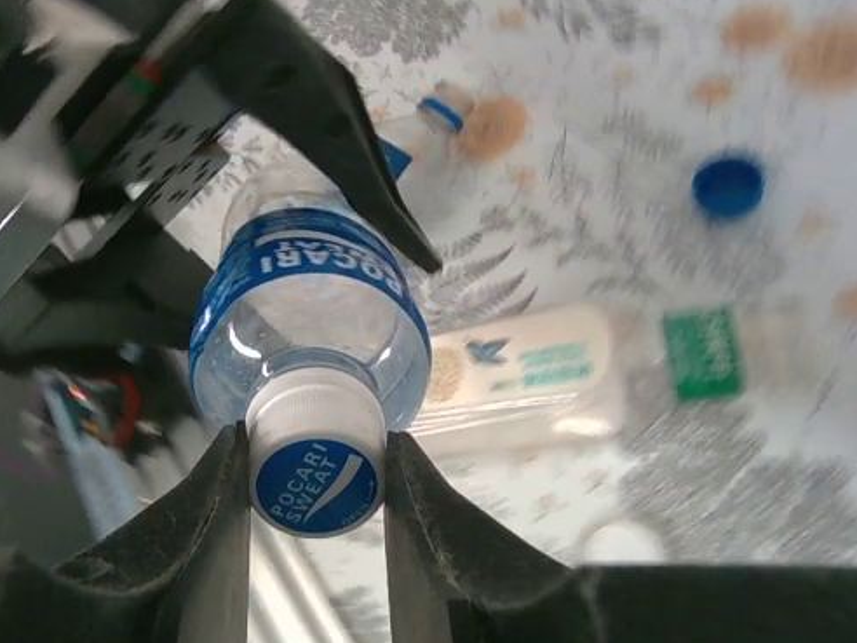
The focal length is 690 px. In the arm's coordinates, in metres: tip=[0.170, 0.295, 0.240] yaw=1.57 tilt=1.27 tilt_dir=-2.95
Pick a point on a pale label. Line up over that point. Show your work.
Pale label: pixel (539, 377)
Where the gripper would land: (324, 442)
Offset right in the picture ≈ 0.004 m
Offset up in the picture ≈ 0.060 m
Picture right, in the arm's axes = (cos(yaw), sin(yaw)) = (cos(1.57), sin(1.57)) = (0.001, 1.000)
Picture up, in the arm's axes = (-sin(yaw), cos(yaw)) = (-1.000, 0.001)
Move = offset right * picture right + offset up * picture up = 0.004 * (0.001, 1.000) + 0.060 * (-1.000, 0.001) = (-0.060, 0.004) m
Goal = tip + move = (0.170, 0.295) + (-0.060, 0.004) = (0.110, 0.299) m
Distance to move = sqrt((-0.060)^2 + 0.004^2) = 0.060 m
Lined up before moving (within 0.02 m)? 0.060 >= 0.02, so no
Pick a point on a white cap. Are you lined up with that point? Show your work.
White cap: pixel (316, 459)
Where the gripper would land: (324, 442)
Offset right in the picture ≈ 0.007 m
Offset up in the picture ≈ -0.007 m
Picture right, in the arm's axes = (cos(yaw), sin(yaw)) = (cos(1.57), sin(1.57)) = (0.001, 1.000)
Picture up, in the arm's axes = (-sin(yaw), cos(yaw)) = (-1.000, 0.001)
Move = offset right * picture right + offset up * picture up = 0.007 * (0.001, 1.000) + (-0.007) * (-1.000, 0.001) = (0.007, 0.007) m
Goal = tip + move = (0.170, 0.295) + (0.007, 0.007) = (0.177, 0.302) m
Distance to move = sqrt(0.007^2 + 0.007^2) = 0.010 m
Lined up (within 0.02 m)? 0.010 < 0.02, so yes
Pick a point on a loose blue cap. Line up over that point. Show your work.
Loose blue cap: pixel (728, 183)
Where the gripper would land: (324, 442)
Offset right in the picture ≈ 0.092 m
Offset up in the picture ≈ 0.159 m
Picture right, in the arm's axes = (cos(yaw), sin(yaw)) = (cos(1.57), sin(1.57)) = (0.001, 1.000)
Picture up, in the arm's axes = (-sin(yaw), cos(yaw)) = (-1.000, 0.001)
Move = offset right * picture right + offset up * picture up = 0.092 * (0.001, 1.000) + 0.159 * (-1.000, 0.001) = (-0.159, 0.092) m
Goal = tip + move = (0.170, 0.295) + (-0.159, 0.092) = (0.011, 0.387) m
Distance to move = sqrt((-0.159)^2 + 0.092^2) = 0.184 m
Lined up before moving (within 0.02 m)? 0.184 >= 0.02, so no
